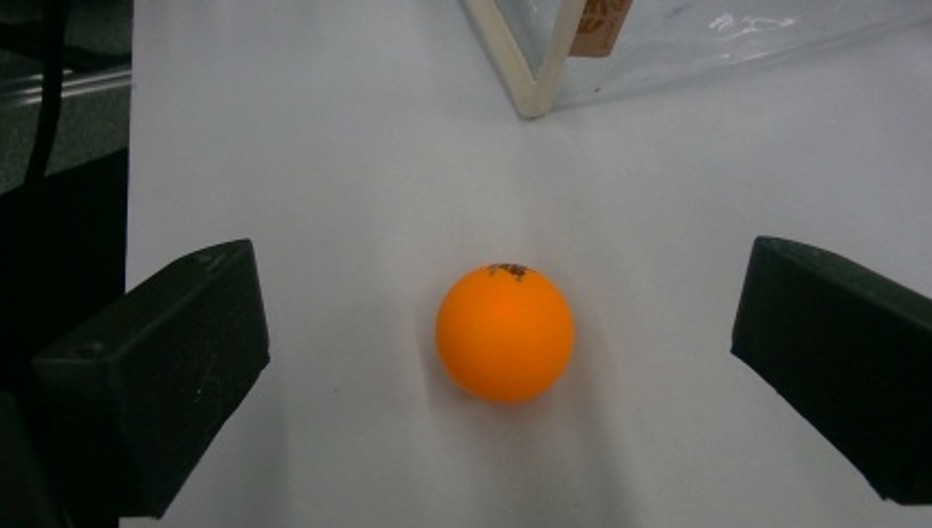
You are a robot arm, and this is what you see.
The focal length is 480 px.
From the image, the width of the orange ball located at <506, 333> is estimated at 3.9 centimeters.
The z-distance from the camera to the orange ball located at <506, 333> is 12.7 centimeters.
